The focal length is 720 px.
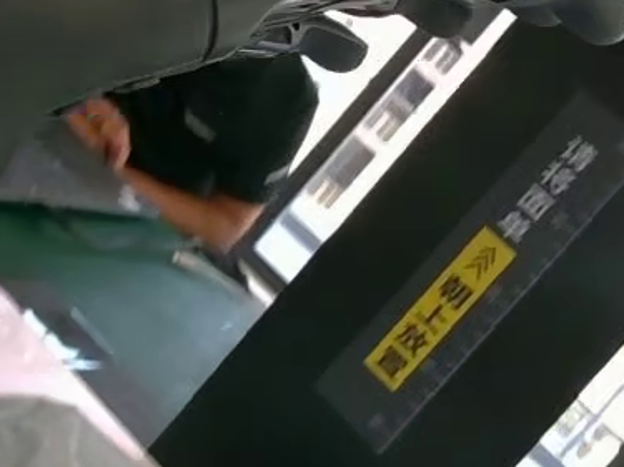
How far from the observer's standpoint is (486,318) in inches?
13.15

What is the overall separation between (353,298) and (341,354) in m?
0.027

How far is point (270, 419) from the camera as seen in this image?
14.17 inches

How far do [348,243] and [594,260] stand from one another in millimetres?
120

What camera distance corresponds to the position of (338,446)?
0.347 metres

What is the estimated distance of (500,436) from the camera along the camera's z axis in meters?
0.325

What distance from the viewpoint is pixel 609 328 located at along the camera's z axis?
31.7 centimetres

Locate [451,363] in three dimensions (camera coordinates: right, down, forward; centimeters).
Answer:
(6.6, 6.1, 33.6)

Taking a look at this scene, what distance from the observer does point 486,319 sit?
0.334 m

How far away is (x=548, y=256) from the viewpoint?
1.079 ft

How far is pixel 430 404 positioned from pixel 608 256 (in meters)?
0.109

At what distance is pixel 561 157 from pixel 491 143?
0.035 metres

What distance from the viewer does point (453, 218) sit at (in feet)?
1.133

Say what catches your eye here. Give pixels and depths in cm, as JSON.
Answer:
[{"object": "black post", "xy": [524, 280], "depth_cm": 33.1}]

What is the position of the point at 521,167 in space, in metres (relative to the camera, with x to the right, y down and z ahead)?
(0.102, -0.032, 0.338)
